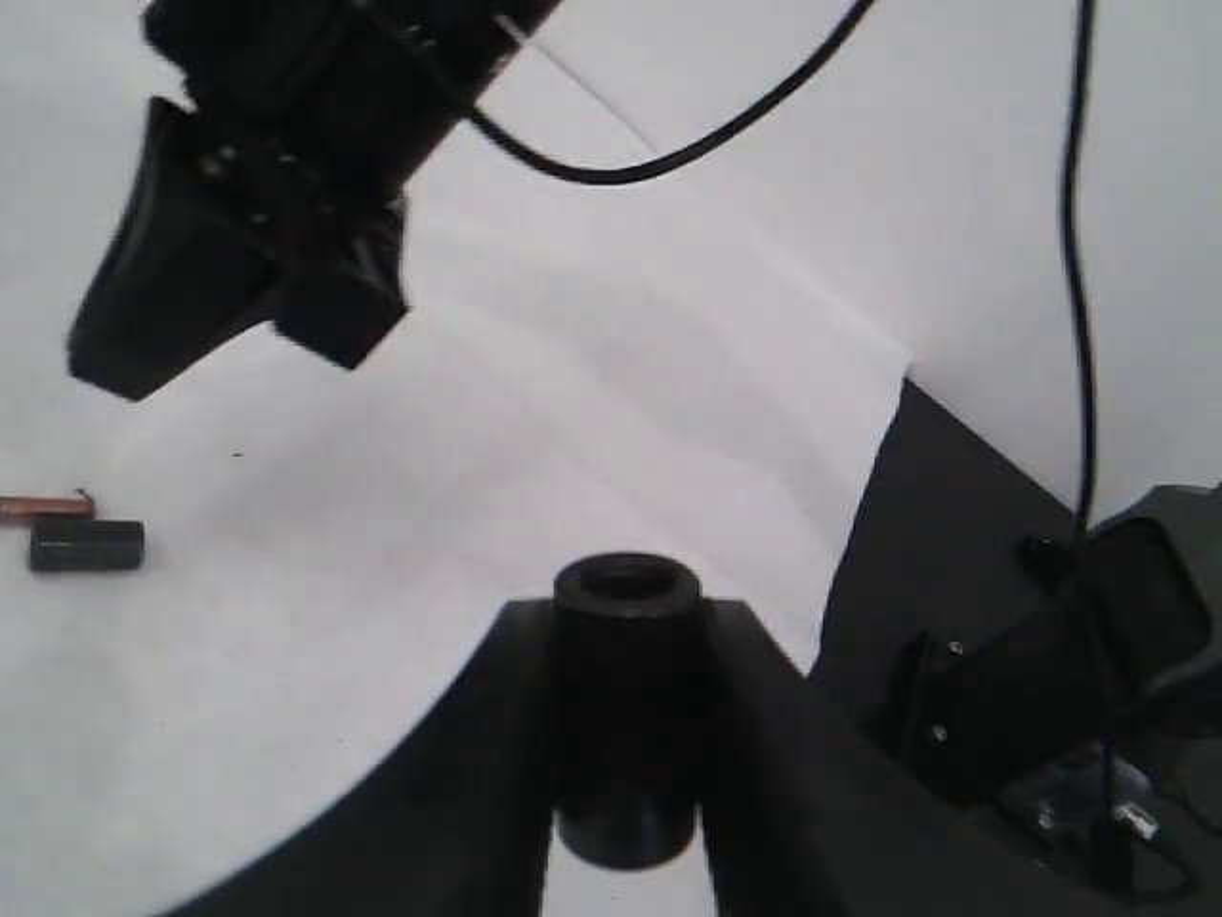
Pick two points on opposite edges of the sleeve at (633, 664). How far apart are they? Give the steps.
Physical size ≈ 3.6 cm
Endpoints: (632, 552), (635, 869)
Size in pixels = √((635 - 632)² + (869 - 552)²) = 317 px
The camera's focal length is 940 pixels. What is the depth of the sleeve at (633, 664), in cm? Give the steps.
Distance = focal length · physical size / size in pixels = 940 · 3.6 / 317 = 10.7 cm
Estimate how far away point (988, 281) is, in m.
0.711
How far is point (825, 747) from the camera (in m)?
0.082
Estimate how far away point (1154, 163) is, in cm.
62.7
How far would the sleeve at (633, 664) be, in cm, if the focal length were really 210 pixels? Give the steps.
Distance = focal length · physical size / size in pixels = 210 · 3.6 / 317 = 2.4 cm
